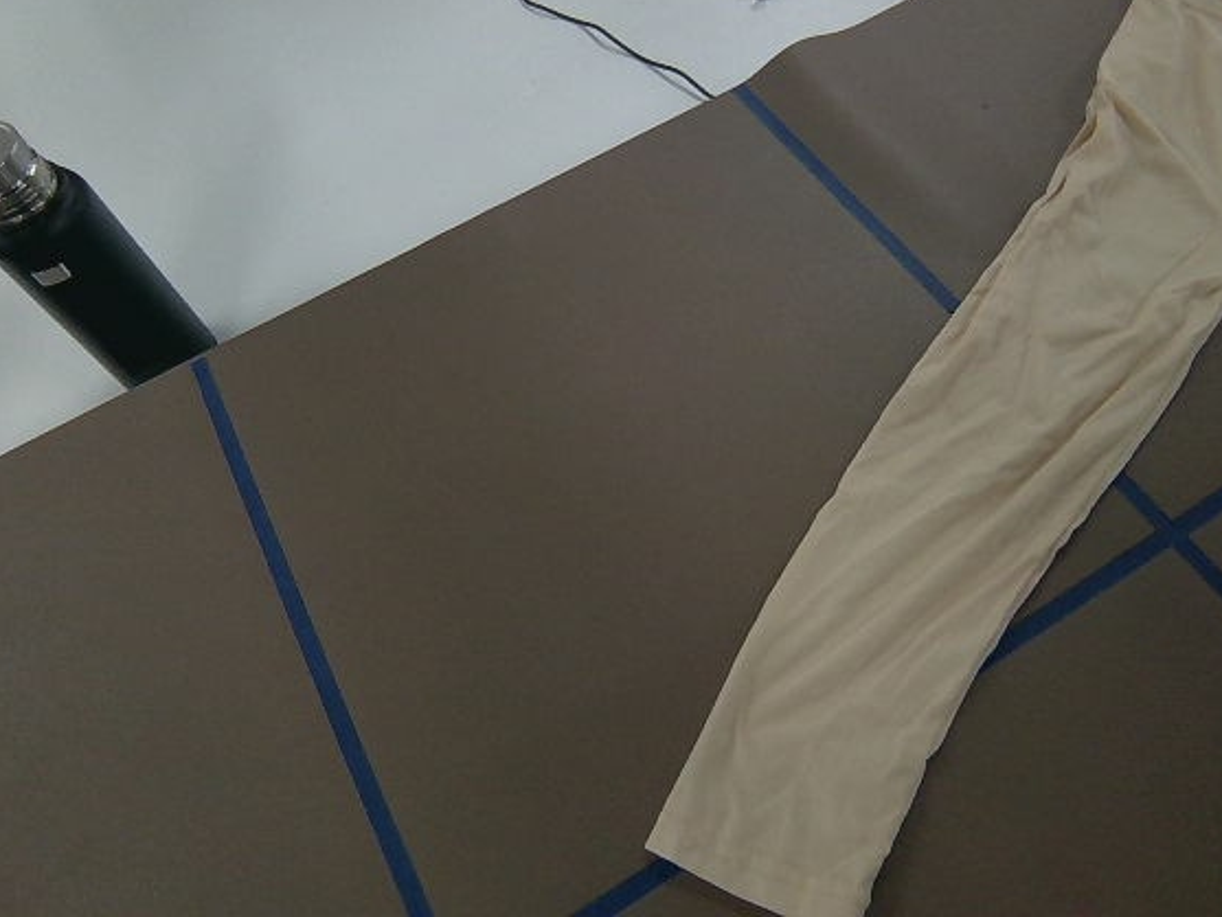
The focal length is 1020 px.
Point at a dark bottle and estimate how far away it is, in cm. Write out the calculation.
Pixel: (42, 224)
Opposite edges: (30, 292), (111, 212)
Size in pixels = sqrt((111 - 30)**2 + (292 - 212)**2) = 114 px
Actual size ~ 6.8 cm
Distance from the camera = focal length * actual size / size in pixels = 1020 * 6.8 / 114 = 60.8 cm
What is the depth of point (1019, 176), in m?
0.640
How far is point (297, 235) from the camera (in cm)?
82.5
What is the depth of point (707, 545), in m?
0.536
